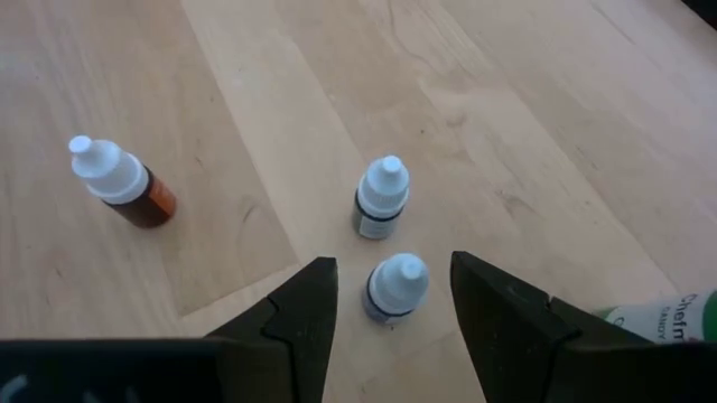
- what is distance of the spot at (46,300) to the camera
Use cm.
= 12.8
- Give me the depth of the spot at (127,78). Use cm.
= 17.3
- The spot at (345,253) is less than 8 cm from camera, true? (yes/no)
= No.
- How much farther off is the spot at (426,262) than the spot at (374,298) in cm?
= 2.9
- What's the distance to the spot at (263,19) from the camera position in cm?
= 19.8
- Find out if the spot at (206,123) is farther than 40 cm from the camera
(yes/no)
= No.
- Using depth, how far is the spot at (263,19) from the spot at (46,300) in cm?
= 16.5
